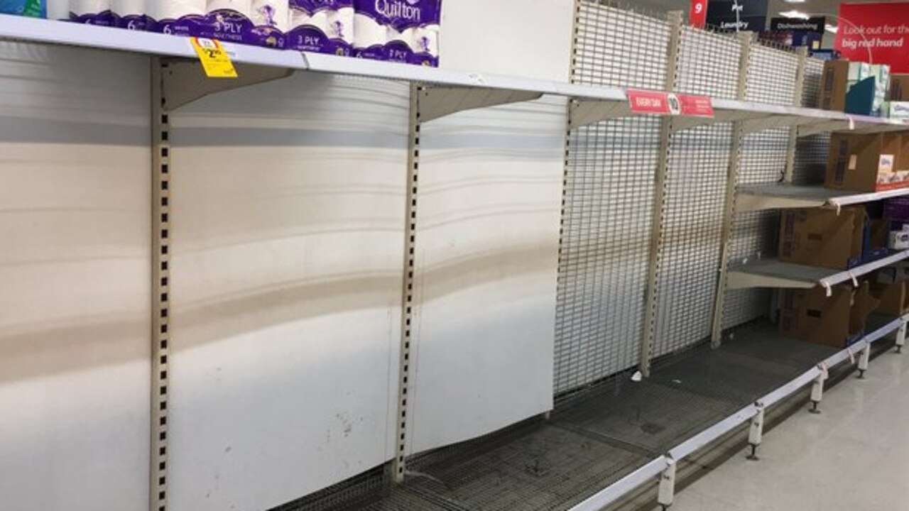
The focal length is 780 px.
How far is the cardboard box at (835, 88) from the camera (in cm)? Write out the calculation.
Opposite edges: (837, 59), (831, 110)
Physical span ≈ 32.4 cm
Apparent span = √((837 - 831)² + (110 - 59)²) = 51 px
Depth = focal length × physical span / apparent span = 780 × 32.4 / 51 = 495.5 cm
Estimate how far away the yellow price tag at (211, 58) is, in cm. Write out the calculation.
Opposite edges: (190, 39), (238, 76)
Physical span ≈ 10.2 cm
Apparent span = √((238 - 190)² + (76 - 39)²) = 61 px
Depth = focal length × physical span / apparent span = 780 × 10.2 / 61 = 130.4 cm
